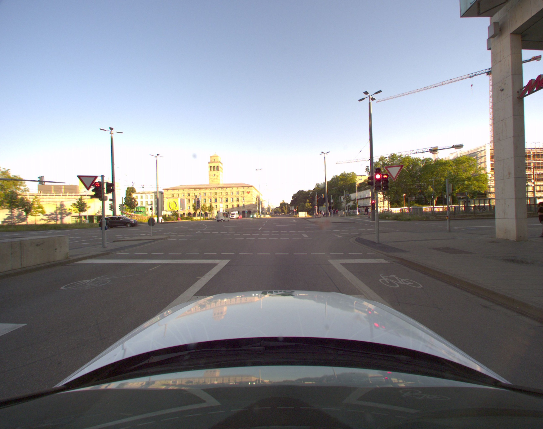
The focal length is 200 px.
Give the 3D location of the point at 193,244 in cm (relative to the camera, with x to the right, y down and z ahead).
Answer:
(-423, 157, 1045)

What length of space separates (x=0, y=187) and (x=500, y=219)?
121719mm

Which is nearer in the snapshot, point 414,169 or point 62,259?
point 62,259

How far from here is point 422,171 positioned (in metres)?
71.1

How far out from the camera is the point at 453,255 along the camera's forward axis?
6783 mm

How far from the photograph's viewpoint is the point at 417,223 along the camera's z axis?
64.7 feet

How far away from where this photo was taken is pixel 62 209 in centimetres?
5998

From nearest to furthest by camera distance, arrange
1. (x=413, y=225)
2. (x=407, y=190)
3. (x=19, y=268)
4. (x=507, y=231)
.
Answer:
(x=19, y=268)
(x=507, y=231)
(x=413, y=225)
(x=407, y=190)

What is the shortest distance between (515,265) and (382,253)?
10.6 feet

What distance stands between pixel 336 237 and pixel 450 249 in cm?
553

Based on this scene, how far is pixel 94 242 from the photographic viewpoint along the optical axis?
13207 mm

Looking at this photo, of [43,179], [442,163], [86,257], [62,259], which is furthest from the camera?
[442,163]

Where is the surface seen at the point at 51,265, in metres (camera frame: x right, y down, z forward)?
(-6.54, 1.49, 5.93)

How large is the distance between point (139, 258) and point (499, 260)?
11.5m

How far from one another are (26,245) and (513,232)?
18.0 metres

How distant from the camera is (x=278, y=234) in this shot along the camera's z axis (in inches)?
559

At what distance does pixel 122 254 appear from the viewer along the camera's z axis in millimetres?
7812

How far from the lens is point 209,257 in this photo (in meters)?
7.21

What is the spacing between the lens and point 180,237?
13.7m

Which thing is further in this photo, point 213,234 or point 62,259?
point 213,234

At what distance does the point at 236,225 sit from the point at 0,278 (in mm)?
19500

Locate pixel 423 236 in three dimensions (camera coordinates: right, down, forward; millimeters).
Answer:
(8444, 1284, 11568)

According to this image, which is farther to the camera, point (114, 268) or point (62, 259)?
point (62, 259)
